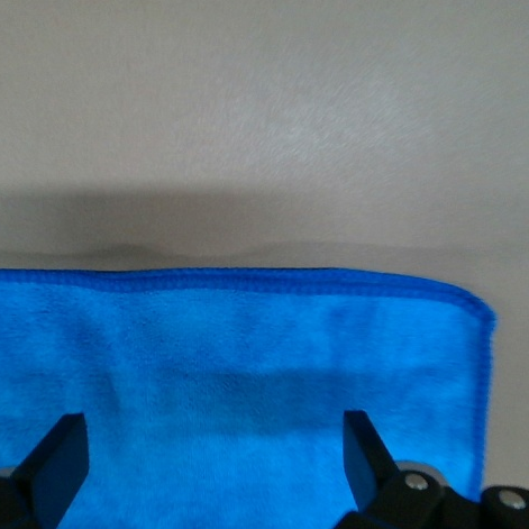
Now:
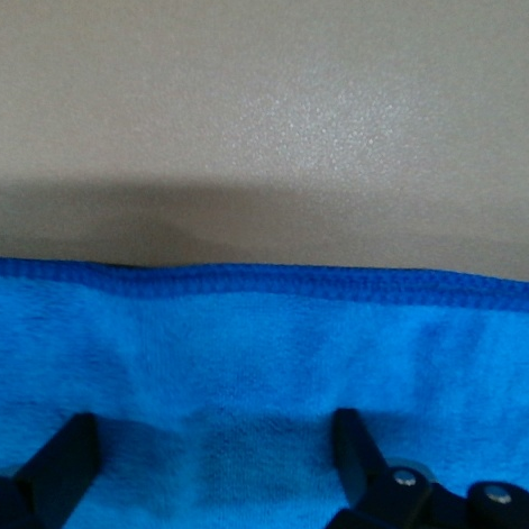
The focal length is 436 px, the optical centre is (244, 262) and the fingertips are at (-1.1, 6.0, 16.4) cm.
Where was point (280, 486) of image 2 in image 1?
[232, 432]
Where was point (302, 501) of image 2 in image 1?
[249, 443]
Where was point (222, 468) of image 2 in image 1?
[189, 420]
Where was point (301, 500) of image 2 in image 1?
[249, 442]
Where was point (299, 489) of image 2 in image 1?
[246, 434]
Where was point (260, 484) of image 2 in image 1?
[217, 431]
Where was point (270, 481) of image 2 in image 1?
[225, 428]
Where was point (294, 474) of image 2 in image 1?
[243, 423]
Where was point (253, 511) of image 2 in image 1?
[213, 451]
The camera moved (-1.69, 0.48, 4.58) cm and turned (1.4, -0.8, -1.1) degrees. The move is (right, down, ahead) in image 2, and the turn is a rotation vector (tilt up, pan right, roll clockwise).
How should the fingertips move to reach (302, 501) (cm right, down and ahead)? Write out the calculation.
In image 1: (249, 443)
Lens distortion: small
With the camera's turn undone = (249, 443) rotated by (-1.4, 0.8, 1.1) degrees = (252, 456)
Parallax in x = 252 - 302 = -50 px
Pixels from centre = 252 - 244 = 8 px
Depth = (focal length × move right - pixels from centre × move ahead) / parallax = (436 × (-1.69) - 8 × 4.58) / (-50) = (-736.84 - 36.64) / (-50) = -773.48 / (-50) = 15.5 cm
Right of the camera = (x - centre x) × depth / focal length = (302 - 244) × 15.5 / 436 = 2.1 cm
Down from the camera = (y - centre y) × depth / focal length = (501 - 262) × 15.5 / 436 = 8.5 cm
From the fingertips = (right, down, depth) - fingertips = (2.1, 8.5, 15.5) - (-1.1, 6.0, 16.4) = (3.2, 2.5, -0.9) cm
Would the fingertips close on that exact spot? no
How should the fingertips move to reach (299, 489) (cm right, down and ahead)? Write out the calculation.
In image 1: (246, 434)
Lens distortion: small
With the camera's turn undone = (246, 434) rotated by (-1.4, 0.8, 1.1) degrees = (249, 447)
Parallax in x = 249 - 299 = -50 px
Pixels from centre = 249 - 244 = 5 px
Depth = (focal length × move right - pixels from centre × move ahead) / parallax = (436 × (-1.69) - 5 × 4.58) / (-50) = (-736.84 - 22.9) / (-50) = -759.74 / (-50) = 15.2 cm
Right of the camera = (x - centre x) × depth / focal length = (299 - 244) × 15.2 / 436 = 1.9 cm
Down from the camera = (y - centre y) × depth / focal length = (489 - 262) × 15.2 / 436 = 7.9 cm
From the fingertips = (right, down, depth) - fingertips = (1.9, 7.9, 15.2) - (-1.1, 6.0, 16.4) = (3.0, 1.9, -1.2) cm
Would the fingertips close on that exact spot? no
